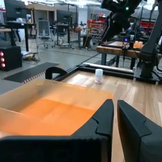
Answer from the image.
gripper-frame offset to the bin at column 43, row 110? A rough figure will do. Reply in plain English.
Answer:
19 centimeters left, 17 centimeters down and 27 centimeters forward, gripper frame.
